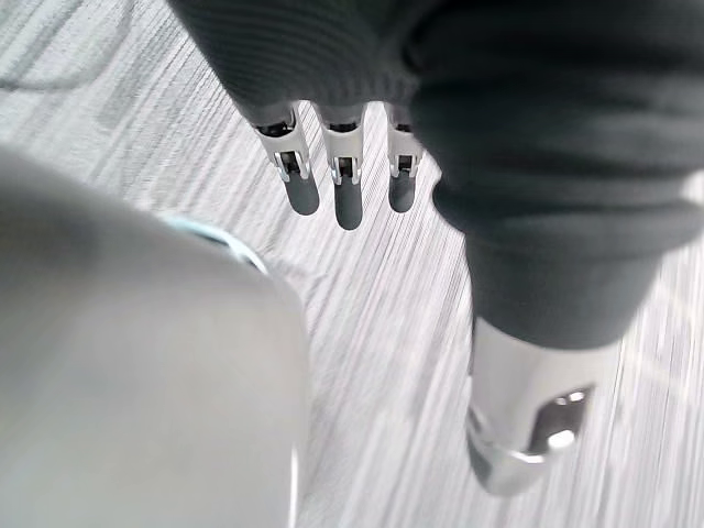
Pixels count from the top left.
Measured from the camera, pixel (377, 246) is 0.579 m away.
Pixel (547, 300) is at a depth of 0.069 m.
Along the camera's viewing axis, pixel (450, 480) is 0.574 m out.
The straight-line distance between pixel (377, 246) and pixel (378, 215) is 0.059 m.
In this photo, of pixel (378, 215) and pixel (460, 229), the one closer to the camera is pixel (460, 229).
